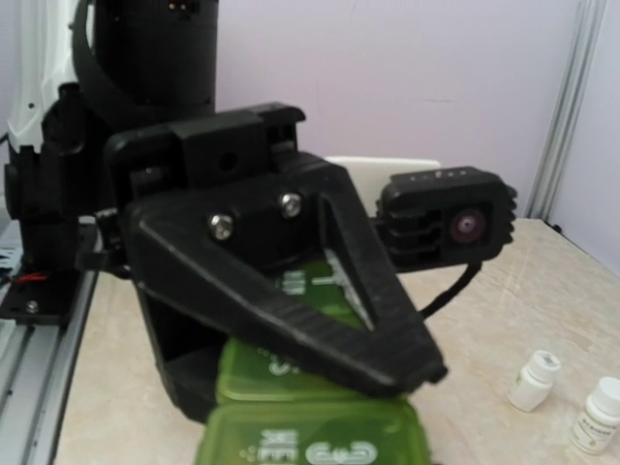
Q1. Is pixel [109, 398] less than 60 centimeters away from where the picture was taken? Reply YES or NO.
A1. YES

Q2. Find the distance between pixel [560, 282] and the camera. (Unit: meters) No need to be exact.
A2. Close to 0.62 meters.

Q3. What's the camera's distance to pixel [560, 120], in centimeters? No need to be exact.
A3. 81 centimeters or so.

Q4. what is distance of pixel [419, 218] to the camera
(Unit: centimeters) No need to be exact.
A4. Estimated at 18 centimeters.

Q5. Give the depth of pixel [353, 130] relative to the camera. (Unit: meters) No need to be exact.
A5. About 0.74 meters.

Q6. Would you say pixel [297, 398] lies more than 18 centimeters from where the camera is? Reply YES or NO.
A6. NO

